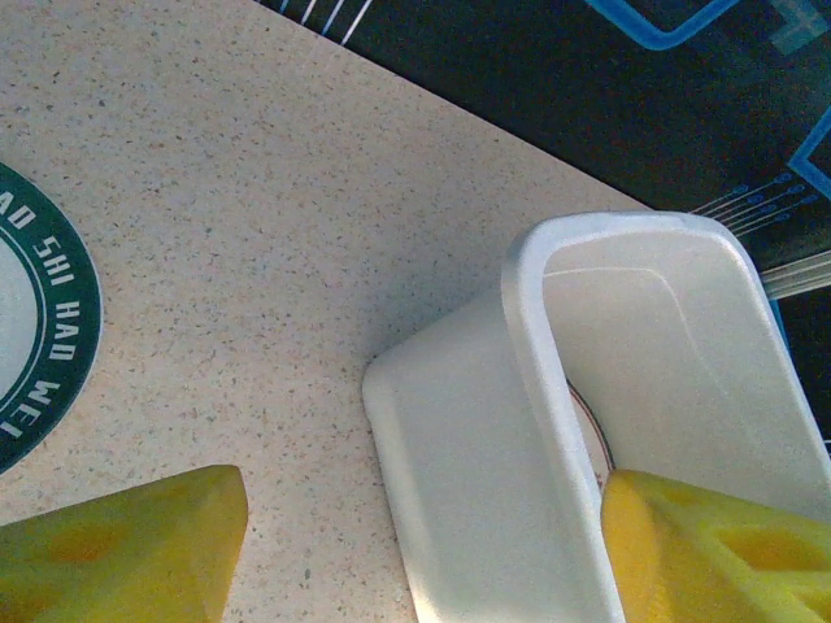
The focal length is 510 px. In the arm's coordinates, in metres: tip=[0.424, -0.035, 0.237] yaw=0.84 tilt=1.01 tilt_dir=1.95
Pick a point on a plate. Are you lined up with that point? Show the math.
Plate: pixel (49, 292)
Spot straight below the gripper: (179, 509)
Error right in the picture ≈ -0.081 m
Error up in the picture ≈ 0.099 m
Picture right, in the arm's axes = (cos(yaw), sin(yaw)) = (cos(0.84), sin(0.84)) = (0.667, 0.745)
Picture up, in the arm's axes = (-sin(yaw), cos(yaw)) = (-0.745, 0.667)
Move = error right × picture right + error up × picture up = -0.081 × (0.667, 0.745) + 0.099 × (-0.745, 0.667) = (-0.128, 0.006) m
Goal = tip + move = (0.424, -0.035) + (-0.128, 0.006) = (0.296, -0.029) m
Distance to move = √((-0.128)² + 0.006²) = 0.128 m
Lined up (within 0.02 m)? 0.128 ≥ 0.02, so no
